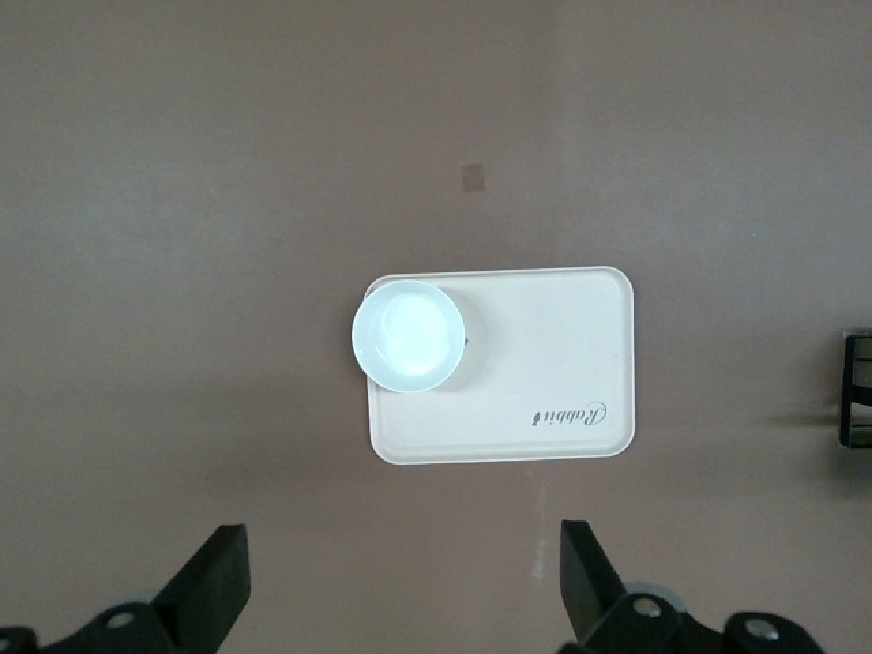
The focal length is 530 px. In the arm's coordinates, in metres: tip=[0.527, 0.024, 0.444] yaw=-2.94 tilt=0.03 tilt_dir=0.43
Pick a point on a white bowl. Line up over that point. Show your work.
White bowl: at (406, 330)
Where the gripper would land: (443, 352)
Error right in the image ≈ -0.041 m
Error up in the image ≈ 0.025 m
Image right, in the arm's axes = (cos(yaw), sin(yaw)) = (cos(-2.94), sin(-2.94)) = (-0.980, -0.200)
Image up, in the arm's axes = (-sin(yaw), cos(yaw)) = (0.200, -0.980)
Move = error right · image right + error up · image up = -0.041 · (-0.980, -0.200) + 0.025 · (0.200, -0.980) = (0.045, -0.016) m
Goal = tip + move = (0.527, 0.024) + (0.045, -0.016) = (0.572, 0.008) m
Distance to move = √(0.045² + (-0.016)²) = 0.048 m
Lined up to begin with (within 0.02 m)? 0.048 ≥ 0.02, so no
